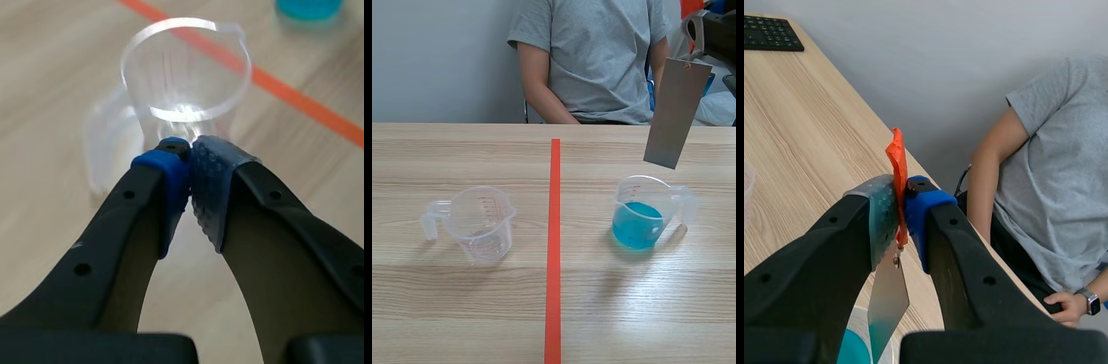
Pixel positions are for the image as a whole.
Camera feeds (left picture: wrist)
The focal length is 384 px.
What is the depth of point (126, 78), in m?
0.28
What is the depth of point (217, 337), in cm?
24.7
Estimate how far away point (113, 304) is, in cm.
5.8
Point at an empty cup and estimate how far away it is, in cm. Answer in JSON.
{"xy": [186, 83], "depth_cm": 34.0}
